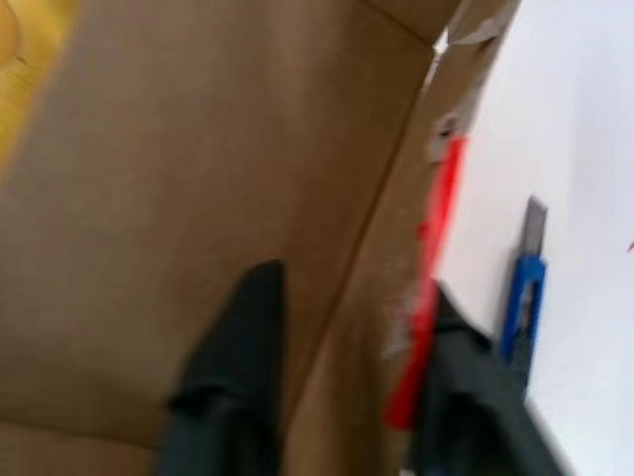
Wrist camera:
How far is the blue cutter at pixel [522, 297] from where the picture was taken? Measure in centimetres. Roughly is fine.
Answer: approximately 18 centimetres
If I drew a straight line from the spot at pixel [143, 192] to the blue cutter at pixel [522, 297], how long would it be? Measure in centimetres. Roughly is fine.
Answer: approximately 16 centimetres
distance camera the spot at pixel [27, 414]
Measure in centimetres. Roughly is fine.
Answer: approximately 10 centimetres
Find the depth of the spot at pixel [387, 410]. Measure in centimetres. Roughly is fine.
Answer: approximately 7 centimetres
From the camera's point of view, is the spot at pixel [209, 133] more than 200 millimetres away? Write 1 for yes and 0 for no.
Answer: 0
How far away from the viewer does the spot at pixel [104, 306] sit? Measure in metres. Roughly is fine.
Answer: approximately 0.10 metres
